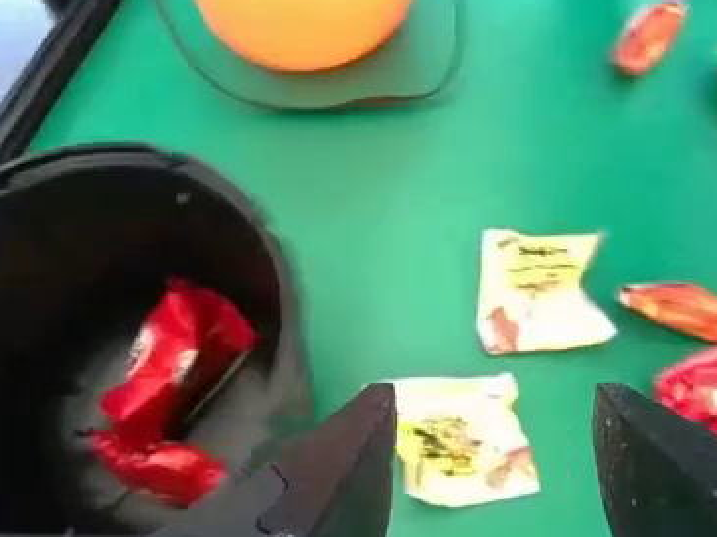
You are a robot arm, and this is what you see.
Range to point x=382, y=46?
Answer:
~47.6 centimetres
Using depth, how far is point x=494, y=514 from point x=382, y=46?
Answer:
~33.3 centimetres
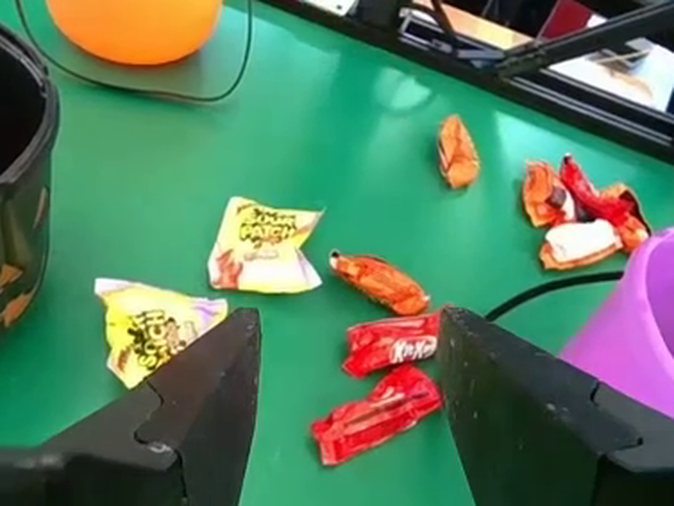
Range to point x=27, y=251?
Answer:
~25.8 centimetres
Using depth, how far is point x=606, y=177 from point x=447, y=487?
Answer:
~38.6 centimetres
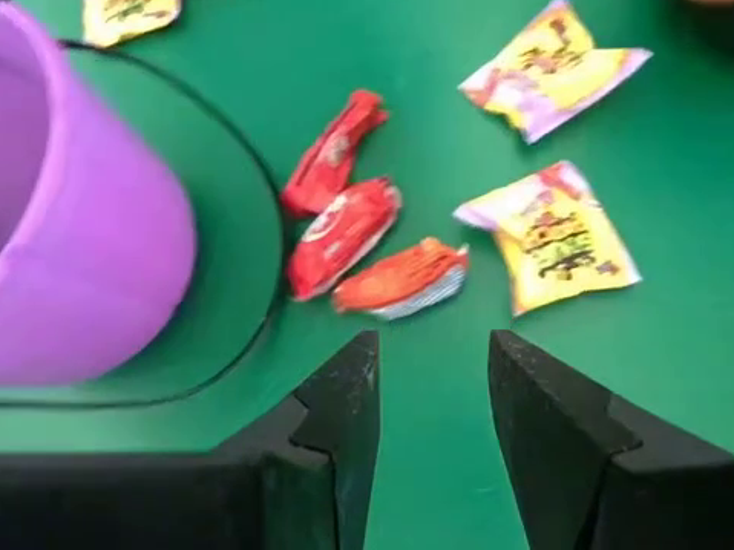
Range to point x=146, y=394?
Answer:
~29.2 centimetres
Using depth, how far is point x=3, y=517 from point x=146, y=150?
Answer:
~25.6 centimetres
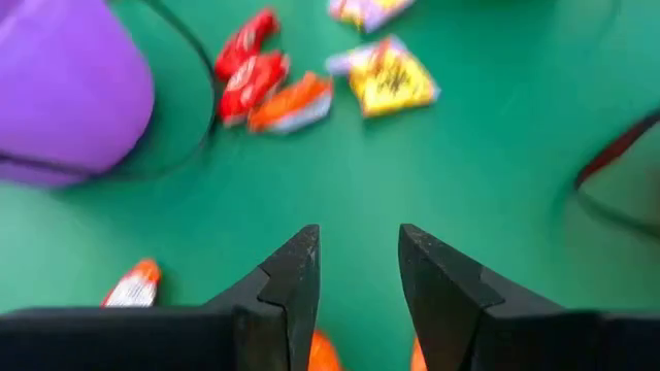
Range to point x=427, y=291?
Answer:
~8.4 centimetres
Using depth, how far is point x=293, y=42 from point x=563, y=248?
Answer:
~27.9 centimetres
